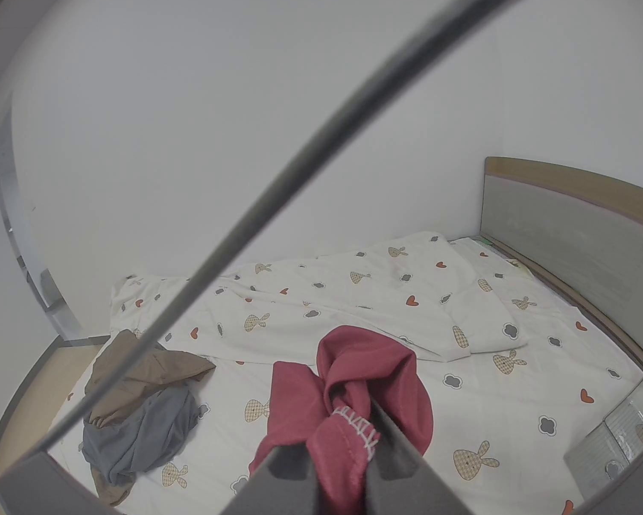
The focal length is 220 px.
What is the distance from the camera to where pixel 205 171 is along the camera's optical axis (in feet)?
2.931

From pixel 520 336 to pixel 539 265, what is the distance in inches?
18.97

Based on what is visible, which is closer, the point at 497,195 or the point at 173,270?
the point at 497,195

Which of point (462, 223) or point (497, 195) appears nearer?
point (497, 195)

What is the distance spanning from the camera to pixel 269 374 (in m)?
0.536

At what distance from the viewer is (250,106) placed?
80.0 centimetres

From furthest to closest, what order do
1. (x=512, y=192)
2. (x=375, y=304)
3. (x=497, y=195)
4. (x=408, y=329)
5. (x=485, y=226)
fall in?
(x=485, y=226) > (x=497, y=195) > (x=512, y=192) > (x=375, y=304) > (x=408, y=329)

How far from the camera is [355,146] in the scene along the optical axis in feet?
2.877

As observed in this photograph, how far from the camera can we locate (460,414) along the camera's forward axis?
0.323 m

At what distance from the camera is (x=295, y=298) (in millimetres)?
737

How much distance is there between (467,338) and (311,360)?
0.395m

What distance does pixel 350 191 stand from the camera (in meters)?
0.947

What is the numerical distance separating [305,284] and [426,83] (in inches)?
39.22

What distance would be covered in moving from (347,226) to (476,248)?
64.0 centimetres

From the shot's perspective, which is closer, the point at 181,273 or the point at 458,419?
the point at 458,419

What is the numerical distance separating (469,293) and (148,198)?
4.519 ft

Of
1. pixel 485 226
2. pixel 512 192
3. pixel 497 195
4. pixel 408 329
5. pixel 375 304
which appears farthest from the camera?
pixel 485 226

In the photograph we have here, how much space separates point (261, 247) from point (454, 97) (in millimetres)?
1123

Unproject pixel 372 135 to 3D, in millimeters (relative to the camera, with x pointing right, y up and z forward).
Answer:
(203, 516, 859)

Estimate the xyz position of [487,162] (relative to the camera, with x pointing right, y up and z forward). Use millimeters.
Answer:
(804, 493, 880)

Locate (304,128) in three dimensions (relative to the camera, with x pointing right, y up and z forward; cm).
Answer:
(-7.6, 52.3, 84.7)

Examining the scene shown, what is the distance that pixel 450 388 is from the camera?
38.2 centimetres

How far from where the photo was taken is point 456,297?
22.13 inches
